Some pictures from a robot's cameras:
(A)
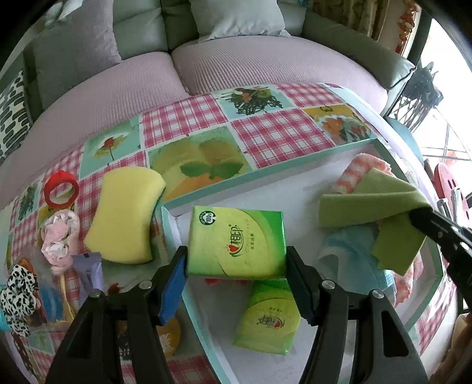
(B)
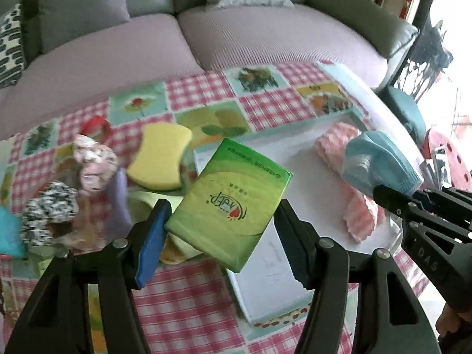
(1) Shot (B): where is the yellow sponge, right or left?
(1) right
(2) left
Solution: (2) left
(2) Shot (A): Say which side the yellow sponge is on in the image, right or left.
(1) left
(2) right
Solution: (1) left
